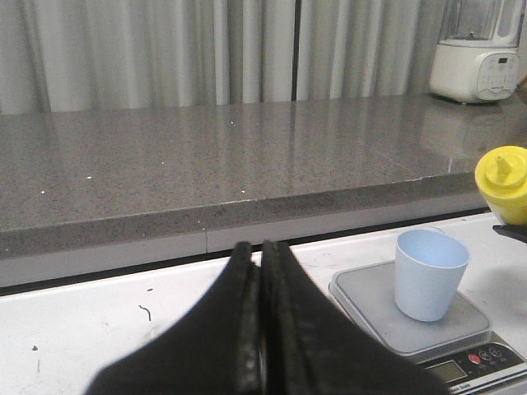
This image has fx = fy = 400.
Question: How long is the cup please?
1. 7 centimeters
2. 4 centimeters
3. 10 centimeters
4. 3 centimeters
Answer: 3. 10 centimeters

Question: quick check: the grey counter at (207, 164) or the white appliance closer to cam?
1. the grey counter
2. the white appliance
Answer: 1. the grey counter

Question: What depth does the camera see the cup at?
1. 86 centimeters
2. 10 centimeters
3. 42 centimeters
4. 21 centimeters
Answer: 3. 42 centimeters

